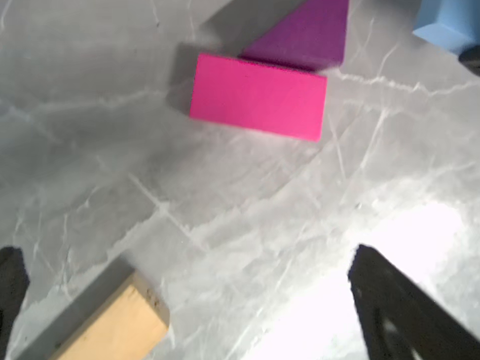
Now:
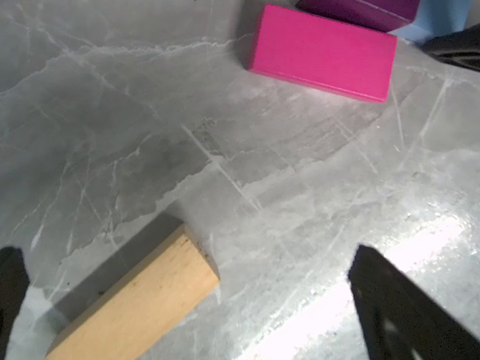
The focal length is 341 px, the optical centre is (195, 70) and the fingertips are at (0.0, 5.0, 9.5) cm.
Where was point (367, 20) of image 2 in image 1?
[298, 61]
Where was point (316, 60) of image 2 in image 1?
[250, 104]
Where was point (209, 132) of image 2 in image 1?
[155, 179]
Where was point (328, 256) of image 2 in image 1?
[277, 293]
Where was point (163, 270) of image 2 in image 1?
[115, 317]
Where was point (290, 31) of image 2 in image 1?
[223, 79]
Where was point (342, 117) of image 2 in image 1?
[284, 155]
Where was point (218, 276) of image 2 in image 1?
[168, 321]
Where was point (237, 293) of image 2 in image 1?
[190, 336]
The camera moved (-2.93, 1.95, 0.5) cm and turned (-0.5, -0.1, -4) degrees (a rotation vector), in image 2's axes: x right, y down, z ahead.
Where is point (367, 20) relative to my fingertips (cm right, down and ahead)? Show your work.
Match in image 1: (298, 61)
Lens distortion: small
Corrected for the turn = (298, 61) rotated by (0.5, 0.1, 4) degrees = (299, 65)
Parallax in x = 299 - 367 = -68 px
Pixels from centre = 299 - 195 = 104 px
Depth = (focal length · move right - pixels from centre · move ahead) / parallax = (341 · (-2.93) - 104 · 0.5) / (-68) = (-999.13 - 52) / (-68) = -1051.13 / (-68) = 15.5 cm
Right of the camera = (x - centre x) · depth / focal length = (367 - 195) · 15.5 / 341 = 7.8 cm
Down from the camera = (y - centre y) · depth / focal length = (20 - 70) · 15.5 / 341 = -2.3 cm
From the fingertips = (right, down, depth) - fingertips = (7.8, -2.3, 15.5) - (0.0, 5.0, 9.5) = (7.8, -7.3, 6.0) cm
Between the fingers? no
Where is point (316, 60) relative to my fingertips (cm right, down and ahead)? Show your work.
Match in image 1: (250, 104)
Lens distortion: small
Corrected for the turn = (250, 104) rotated by (0.5, 0.1, 4) degrees = (248, 105)
Parallax in x = 248 - 316 = -68 px
Pixels from centre = 248 - 195 = 53 px
Depth = (focal length · move right - pixels from centre · move ahead) / parallax = (341 · (-2.93) - 53 · 0.5) / (-68) = (-999.13 - 26.5) / (-68) = -1025.63 / (-68) = 15.1 cm
Right of the camera = (x - centre x) · depth / focal length = (316 - 195) · 15.1 / 341 = 5.4 cm
Down from the camera = (y - centre y) · depth / focal length = (60 - 70) · 15.1 / 341 = -0.4 cm
From the fingertips = (right, down, depth) - fingertips = (5.4, -0.4, 15.1) - (0.0, 5.0, 9.5) = (5.4, -5.4, 5.6) cm
Between the fingers? no
